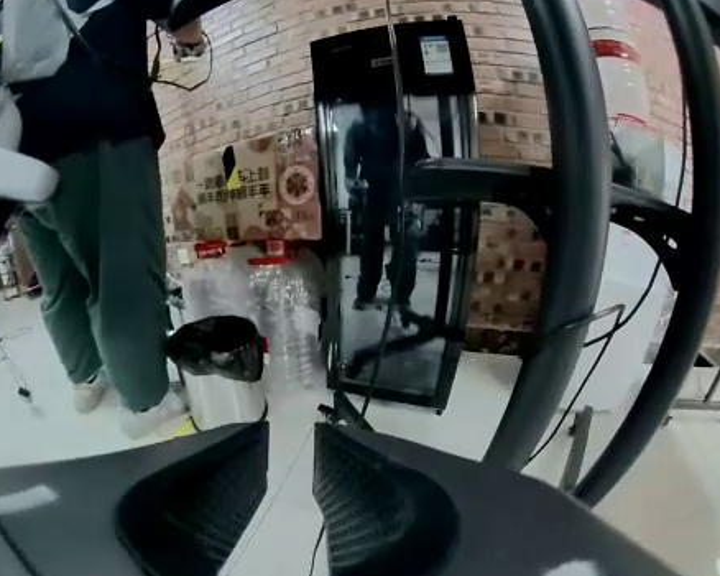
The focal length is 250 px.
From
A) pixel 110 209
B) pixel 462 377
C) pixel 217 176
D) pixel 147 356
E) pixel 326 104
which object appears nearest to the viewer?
pixel 110 209

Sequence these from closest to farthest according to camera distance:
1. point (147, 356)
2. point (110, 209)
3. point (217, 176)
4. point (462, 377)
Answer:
1. point (110, 209)
2. point (147, 356)
3. point (217, 176)
4. point (462, 377)

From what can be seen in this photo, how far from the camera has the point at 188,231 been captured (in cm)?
70.2

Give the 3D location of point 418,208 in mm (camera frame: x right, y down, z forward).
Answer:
(133, -176, 559)

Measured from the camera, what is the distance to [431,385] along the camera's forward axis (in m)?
0.67

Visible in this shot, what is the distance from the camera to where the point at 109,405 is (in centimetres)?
51.6

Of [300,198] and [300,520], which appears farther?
[300,198]

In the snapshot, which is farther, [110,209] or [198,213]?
[198,213]

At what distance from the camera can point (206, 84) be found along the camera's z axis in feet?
2.88

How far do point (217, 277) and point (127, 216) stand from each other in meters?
0.31

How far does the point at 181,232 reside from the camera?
2.333 ft

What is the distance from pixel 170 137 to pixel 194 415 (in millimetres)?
1385

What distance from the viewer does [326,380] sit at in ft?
2.62

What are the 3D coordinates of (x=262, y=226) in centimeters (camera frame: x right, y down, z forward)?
(-26.4, -17.5, 64.7)

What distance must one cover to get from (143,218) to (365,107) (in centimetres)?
55.2

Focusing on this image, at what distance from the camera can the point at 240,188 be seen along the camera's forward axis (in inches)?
24.60

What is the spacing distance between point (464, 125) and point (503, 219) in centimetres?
50.3

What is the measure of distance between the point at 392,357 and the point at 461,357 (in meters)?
0.46

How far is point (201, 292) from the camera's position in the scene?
651 mm

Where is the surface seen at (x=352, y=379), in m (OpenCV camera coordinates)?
(-0.015, 0.266, 0.709)

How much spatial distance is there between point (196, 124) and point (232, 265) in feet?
2.92

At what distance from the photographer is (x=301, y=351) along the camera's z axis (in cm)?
69.7

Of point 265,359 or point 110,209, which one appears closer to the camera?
point 110,209
